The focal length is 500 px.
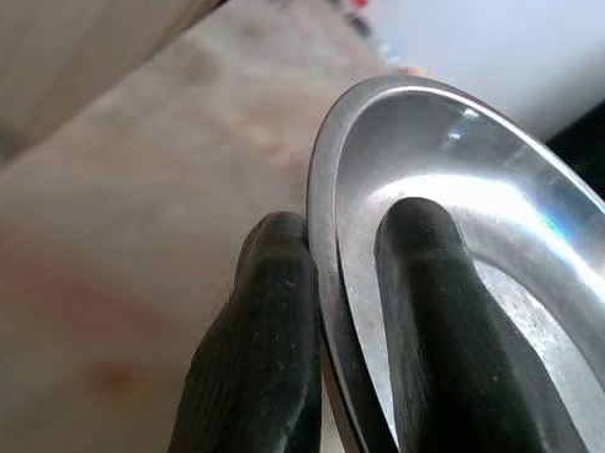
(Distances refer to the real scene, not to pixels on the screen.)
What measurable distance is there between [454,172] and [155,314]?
0.118 metres

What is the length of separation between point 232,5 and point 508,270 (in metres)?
0.327

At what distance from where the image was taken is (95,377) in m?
0.141

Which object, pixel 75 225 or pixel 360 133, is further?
pixel 75 225

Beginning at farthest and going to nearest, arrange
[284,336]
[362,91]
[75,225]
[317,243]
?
[75,225]
[362,91]
[317,243]
[284,336]

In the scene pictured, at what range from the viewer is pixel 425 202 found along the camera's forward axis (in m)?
0.095

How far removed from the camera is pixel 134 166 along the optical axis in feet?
0.681

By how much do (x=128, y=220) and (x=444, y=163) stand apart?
0.391ft

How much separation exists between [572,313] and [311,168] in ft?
0.493

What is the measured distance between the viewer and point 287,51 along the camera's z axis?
1.413 feet

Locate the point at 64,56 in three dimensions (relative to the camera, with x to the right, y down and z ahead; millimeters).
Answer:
(-431, -310, 898)

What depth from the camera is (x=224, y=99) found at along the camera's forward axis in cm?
29.7

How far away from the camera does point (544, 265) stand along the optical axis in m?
0.202

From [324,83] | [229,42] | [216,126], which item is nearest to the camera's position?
[216,126]

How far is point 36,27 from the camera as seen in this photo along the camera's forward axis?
2.872 feet

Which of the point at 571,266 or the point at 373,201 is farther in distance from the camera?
the point at 571,266

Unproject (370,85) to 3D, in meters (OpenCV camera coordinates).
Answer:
(0.019, -0.040, 0.139)

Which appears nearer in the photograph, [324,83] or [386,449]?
[386,449]

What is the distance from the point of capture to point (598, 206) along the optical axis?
0.653 ft

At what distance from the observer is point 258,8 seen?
449 mm

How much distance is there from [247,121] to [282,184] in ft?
0.159

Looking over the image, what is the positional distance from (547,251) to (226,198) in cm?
14.3

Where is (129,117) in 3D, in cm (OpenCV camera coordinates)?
(-7.8, -4.9, 22.5)
